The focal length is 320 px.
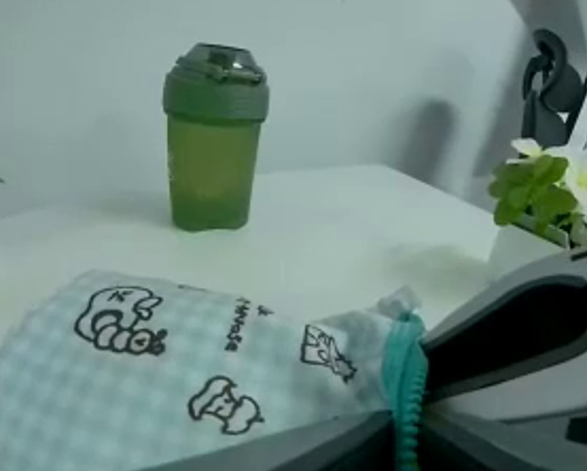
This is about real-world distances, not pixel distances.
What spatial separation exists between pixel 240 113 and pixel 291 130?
1.104 ft

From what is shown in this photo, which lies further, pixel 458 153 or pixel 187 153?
pixel 458 153

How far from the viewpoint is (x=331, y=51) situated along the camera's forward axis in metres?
0.540

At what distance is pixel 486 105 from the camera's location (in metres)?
0.989

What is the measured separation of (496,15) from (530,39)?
1.390ft

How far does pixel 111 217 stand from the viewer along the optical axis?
0.314 meters

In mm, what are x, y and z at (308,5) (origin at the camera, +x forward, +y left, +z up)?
(470, -2, 370)

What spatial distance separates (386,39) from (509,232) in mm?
542

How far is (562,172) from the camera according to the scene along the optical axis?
0.183 m

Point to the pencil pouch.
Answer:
(140, 363)

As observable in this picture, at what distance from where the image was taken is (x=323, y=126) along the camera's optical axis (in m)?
0.612

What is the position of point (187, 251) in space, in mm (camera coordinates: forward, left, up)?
(276, 88, -13)

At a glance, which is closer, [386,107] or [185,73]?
[185,73]

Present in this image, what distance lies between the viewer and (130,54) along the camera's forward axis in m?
0.373

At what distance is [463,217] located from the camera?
17.21 inches

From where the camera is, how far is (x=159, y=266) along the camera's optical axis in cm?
25.3

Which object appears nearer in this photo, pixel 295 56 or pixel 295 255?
pixel 295 255

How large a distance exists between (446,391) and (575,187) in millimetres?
201
